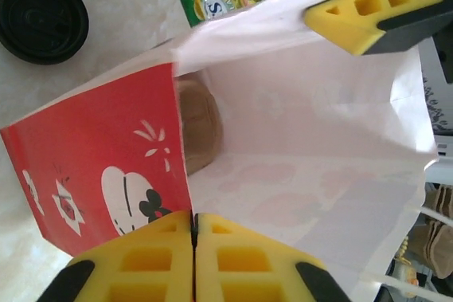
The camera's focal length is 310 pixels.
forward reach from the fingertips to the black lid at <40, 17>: 0.265 meters
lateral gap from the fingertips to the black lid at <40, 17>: 0.162 meters left
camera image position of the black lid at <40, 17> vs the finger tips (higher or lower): higher
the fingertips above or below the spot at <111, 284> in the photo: above
